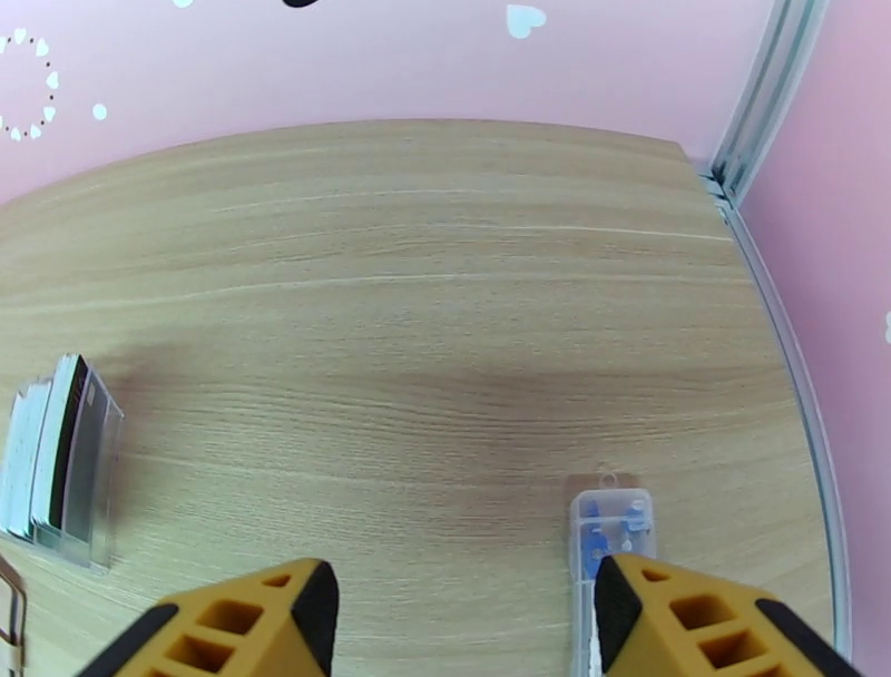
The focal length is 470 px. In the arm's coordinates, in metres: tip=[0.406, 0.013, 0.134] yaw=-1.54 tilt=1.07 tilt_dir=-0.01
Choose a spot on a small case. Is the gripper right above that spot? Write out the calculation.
Small case: pixel (610, 520)
Going straight down, the gripper lands at: (449, 605)
Error right in the picture ≈ 0.075 m
Error up in the picture ≈ 0.036 m
Picture right, in the arm's axes = (cos(yaw), sin(yaw)) = (cos(-1.54), sin(-1.54)) = (0.031, -1.000)
Picture up, in the arm's axes = (-sin(yaw), cos(yaw)) = (1.000, 0.031)
Move = error right × picture right + error up × picture up = 0.075 × (0.031, -1.000) + 0.036 × (1.000, 0.031) = (0.038, -0.074) m
Target = tip + move = (0.406, 0.013) + (0.038, -0.074) = (0.444, -0.061) m
Length of the move = √(0.038² + (-0.074)²) = 0.083 m
Lined up (within 0.02 m)? 0.083 ≥ 0.02, so no
